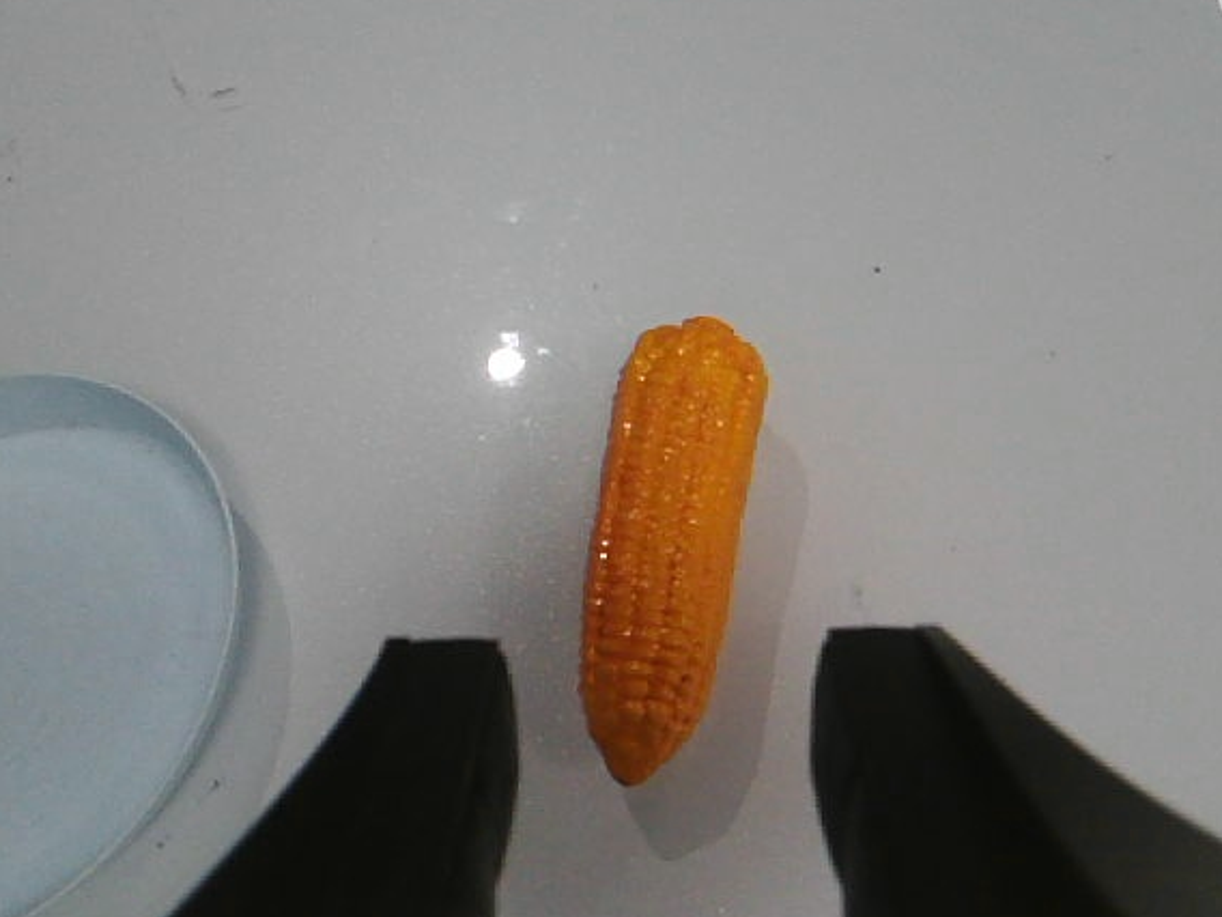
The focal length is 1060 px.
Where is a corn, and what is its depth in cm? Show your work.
Location: (693, 384)
Edges: (624, 782), (703, 317)
Span in pixels = √((703 - 624)² + (782 - 317)²) = 472 px
Actual span ≈ 13.7 cm
Depth = focal length · actual span / span in pixels = 1060 · 13.7 / 472 = 30.8 cm
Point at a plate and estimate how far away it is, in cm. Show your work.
Location: (95, 519)
Edges: (98, 384), (98, 864)
Span in pixels = 864 - 384 = 480 px
Actual span ≈ 15.5 cm
Depth = focal length · actual span / span in pixels = 1060 · 15.5 / 480 = 34.2 cm
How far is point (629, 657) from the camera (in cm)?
27.3
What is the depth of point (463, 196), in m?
0.406
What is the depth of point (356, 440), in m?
0.364
